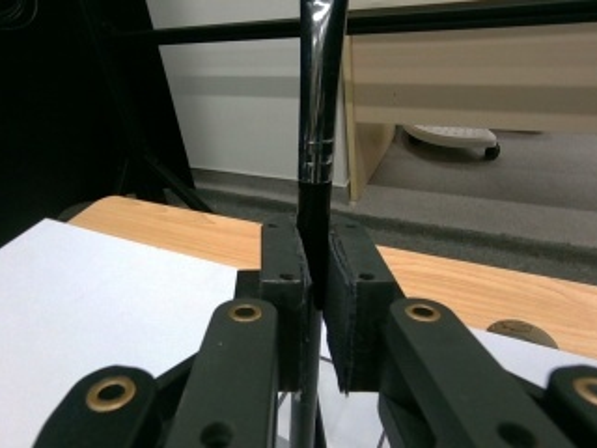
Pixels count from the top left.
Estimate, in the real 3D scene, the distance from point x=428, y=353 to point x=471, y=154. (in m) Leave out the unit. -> 1.91
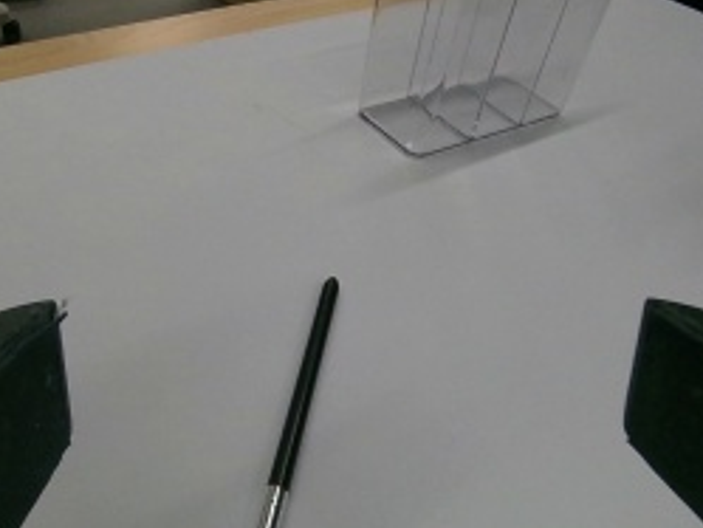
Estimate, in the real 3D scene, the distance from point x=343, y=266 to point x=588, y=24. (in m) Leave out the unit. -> 0.21
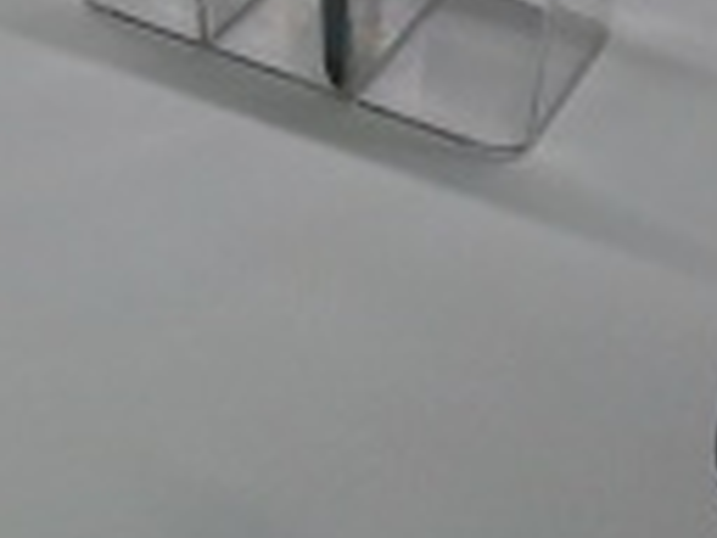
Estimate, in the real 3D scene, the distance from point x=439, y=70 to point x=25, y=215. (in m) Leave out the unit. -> 0.10
